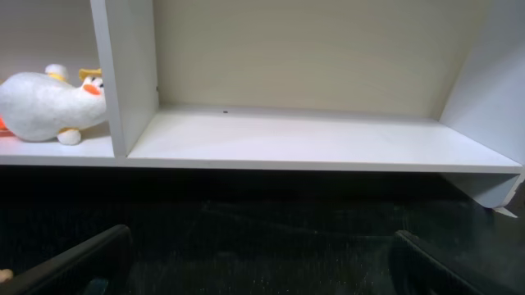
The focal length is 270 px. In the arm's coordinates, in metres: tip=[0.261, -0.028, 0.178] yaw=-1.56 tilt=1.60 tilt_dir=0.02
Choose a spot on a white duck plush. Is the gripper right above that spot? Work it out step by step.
White duck plush: at (50, 109)
Where the gripper would land: below the picture
Offset right in the picture ≈ -0.230 m
Offset up in the picture ≈ 0.194 m
Picture right, in the arm's axes = (cos(yaw), sin(yaw)) = (cos(-1.56), sin(-1.56)) = (0.011, -1.000)
Picture up, in the arm's axes = (-sin(yaw), cos(yaw)) = (1.000, 0.011)
Move = offset right · picture right + offset up · picture up = -0.230 · (0.011, -1.000) + 0.194 · (1.000, 0.011) = (0.191, 0.232) m
Target = tip + move = (0.261, -0.028) + (0.191, 0.232) = (0.452, 0.204) m
Length of the move = √(0.191² + 0.232²) = 0.301 m
Lined up (within 0.02 m)? 0.301 ≥ 0.02, so no
